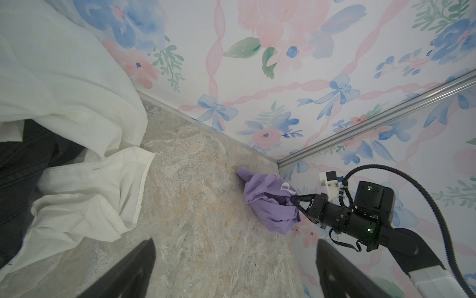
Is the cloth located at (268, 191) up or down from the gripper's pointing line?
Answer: down
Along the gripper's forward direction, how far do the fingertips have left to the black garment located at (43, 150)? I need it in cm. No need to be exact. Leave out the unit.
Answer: 14
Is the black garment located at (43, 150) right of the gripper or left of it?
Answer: left
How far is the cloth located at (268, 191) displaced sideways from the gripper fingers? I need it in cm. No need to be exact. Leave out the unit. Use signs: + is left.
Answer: -11
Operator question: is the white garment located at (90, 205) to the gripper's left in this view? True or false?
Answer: True
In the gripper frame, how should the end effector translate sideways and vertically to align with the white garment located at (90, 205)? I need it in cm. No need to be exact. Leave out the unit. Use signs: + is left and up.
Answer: 21, -8
